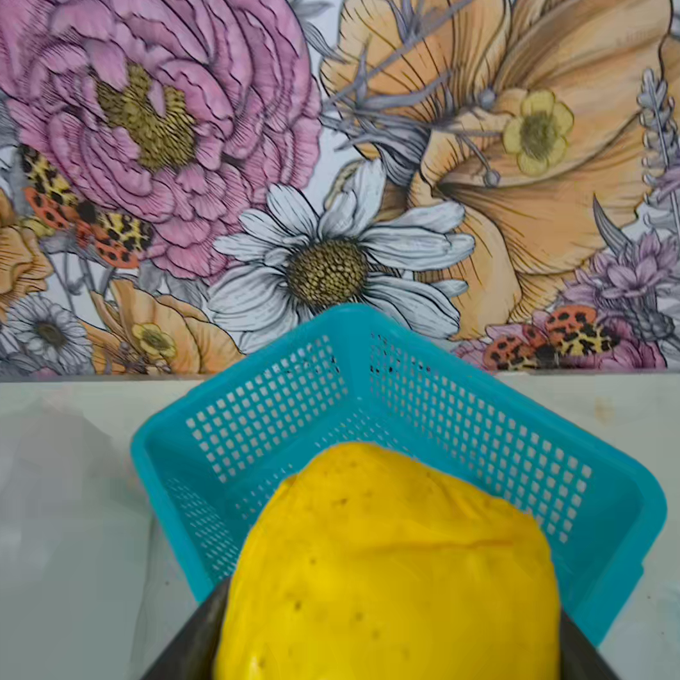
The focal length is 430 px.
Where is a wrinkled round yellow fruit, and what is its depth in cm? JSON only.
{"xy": [396, 603], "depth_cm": 6.1}
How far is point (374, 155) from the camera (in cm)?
41.7
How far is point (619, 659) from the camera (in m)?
0.298
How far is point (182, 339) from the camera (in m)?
0.603
